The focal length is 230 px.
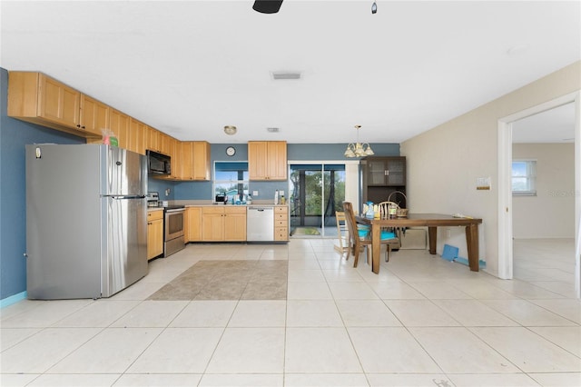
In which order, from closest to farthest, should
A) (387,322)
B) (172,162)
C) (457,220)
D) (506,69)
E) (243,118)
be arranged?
1. (387,322)
2. (506,69)
3. (457,220)
4. (243,118)
5. (172,162)

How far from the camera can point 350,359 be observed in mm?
1621

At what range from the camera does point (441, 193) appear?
14.6 feet

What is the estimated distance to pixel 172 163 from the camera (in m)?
5.34

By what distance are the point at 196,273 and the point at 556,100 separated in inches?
192

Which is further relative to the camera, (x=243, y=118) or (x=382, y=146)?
(x=382, y=146)

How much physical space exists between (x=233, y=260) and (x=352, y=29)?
3.70 m

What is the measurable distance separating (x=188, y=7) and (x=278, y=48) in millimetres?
766

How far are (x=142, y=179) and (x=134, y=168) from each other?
20 centimetres

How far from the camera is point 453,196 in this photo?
13.5 ft

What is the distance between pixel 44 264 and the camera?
2559mm

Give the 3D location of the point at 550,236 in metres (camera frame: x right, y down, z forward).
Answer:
(6.86, 1.14, 6.18)

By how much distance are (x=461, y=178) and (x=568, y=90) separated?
1704 mm

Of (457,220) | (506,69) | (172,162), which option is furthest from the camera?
(172,162)

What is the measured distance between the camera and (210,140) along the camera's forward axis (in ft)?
18.6

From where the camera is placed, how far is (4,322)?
84.0 inches

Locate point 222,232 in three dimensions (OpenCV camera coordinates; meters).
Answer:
(-1.56, 0.89, 5.41)

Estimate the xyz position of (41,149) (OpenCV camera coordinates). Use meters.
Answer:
(-2.72, -0.48, 2.56)

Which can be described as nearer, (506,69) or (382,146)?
(506,69)

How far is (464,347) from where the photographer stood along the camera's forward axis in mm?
1742

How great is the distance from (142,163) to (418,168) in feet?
17.4

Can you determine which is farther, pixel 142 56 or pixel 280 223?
pixel 280 223

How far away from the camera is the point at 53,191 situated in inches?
101
